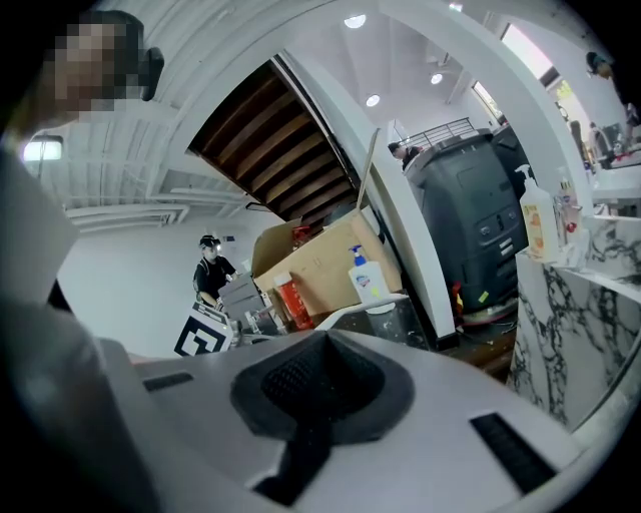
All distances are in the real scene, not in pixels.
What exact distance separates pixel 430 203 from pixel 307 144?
4.977 feet

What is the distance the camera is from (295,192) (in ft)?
7.192

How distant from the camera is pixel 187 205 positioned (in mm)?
1740

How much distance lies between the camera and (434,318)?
2.042 feet

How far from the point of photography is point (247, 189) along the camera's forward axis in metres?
1.827

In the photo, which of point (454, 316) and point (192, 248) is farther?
point (192, 248)

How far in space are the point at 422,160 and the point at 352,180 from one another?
61.88 inches

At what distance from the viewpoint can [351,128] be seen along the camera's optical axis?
1.990ft

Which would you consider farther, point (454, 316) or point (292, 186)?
point (292, 186)

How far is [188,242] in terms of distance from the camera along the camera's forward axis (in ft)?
6.619

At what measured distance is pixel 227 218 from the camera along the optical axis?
2.830 meters

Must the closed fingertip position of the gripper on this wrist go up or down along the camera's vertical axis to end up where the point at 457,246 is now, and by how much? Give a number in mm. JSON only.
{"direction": "up", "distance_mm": 93}

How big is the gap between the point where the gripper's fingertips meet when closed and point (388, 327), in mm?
280

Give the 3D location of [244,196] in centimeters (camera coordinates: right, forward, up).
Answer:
(-153.7, 259.3, 111.0)

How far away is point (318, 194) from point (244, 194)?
1464 millimetres

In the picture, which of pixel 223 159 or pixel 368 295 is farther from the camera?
pixel 223 159

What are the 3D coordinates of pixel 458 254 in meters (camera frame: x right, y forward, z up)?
(0.705, 0.646, -0.002)

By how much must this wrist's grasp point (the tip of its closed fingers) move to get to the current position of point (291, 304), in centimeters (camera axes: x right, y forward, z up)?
(-10.7, 39.4, -11.8)

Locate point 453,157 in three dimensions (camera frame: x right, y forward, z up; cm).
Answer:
(63.3, 53.2, 47.9)

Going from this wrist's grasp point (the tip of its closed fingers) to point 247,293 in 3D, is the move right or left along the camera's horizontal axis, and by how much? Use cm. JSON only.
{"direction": "left", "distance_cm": 54.6}

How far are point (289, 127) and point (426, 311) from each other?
209.8 centimetres

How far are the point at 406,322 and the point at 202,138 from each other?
2308mm

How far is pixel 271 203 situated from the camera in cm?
219.0

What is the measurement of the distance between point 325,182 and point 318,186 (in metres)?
0.105

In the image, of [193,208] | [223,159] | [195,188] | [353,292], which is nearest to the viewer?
[353,292]

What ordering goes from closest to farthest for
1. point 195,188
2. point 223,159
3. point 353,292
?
1. point 353,292
2. point 223,159
3. point 195,188

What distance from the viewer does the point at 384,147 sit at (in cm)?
56.0
